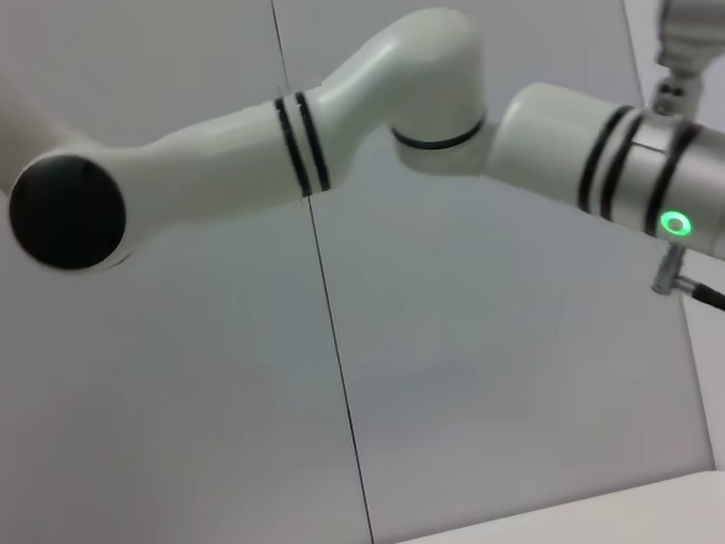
Operator: From the camera's point of view, is the spot at pixel (140, 338) more than 20 inches away? (Y/N)
Robot: Y
Operator: Find the distance between the spot at pixel (109, 372) and the camera.
Robot: 28.4 inches
Operator: Find the depth of the spot at pixel (343, 412).
Robot: 30.2 inches
Operator: The spot at pixel (99, 179) vs the spot at pixel (265, 444), which is nearer the lens?
Robot: The spot at pixel (99, 179)
Operator: Give me the direct distance from the spot at pixel (343, 412) to the spot at pixel (21, 58).
Robot: 18.2 inches
Operator: Depth to the spot at pixel (21, 58), please.
Robot: 28.2 inches
Operator: Check: the spot at pixel (516, 247) nearer than 53 inches to camera? (Y/N)
Robot: Y
